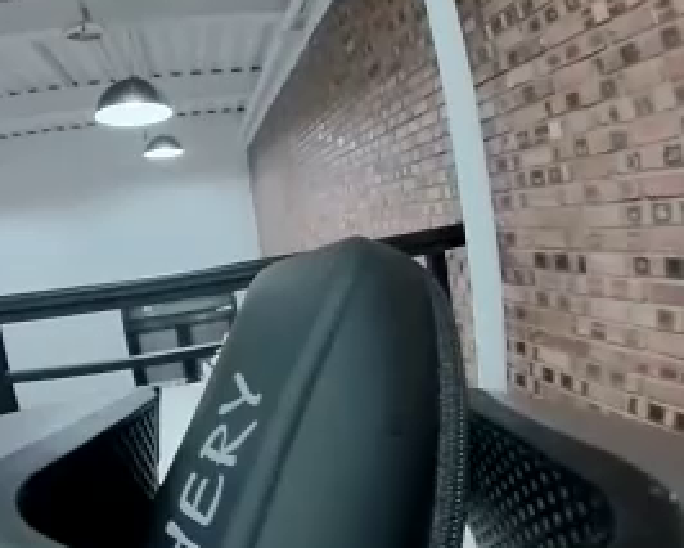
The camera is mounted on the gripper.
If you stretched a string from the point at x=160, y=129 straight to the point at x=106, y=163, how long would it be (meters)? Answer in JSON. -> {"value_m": 0.993}
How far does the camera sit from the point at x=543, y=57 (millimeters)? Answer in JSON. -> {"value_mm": 906}
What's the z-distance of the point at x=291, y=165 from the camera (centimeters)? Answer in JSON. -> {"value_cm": 355.3}
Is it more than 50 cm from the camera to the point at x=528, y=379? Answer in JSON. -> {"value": true}
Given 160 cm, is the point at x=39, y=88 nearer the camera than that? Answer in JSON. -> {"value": false}
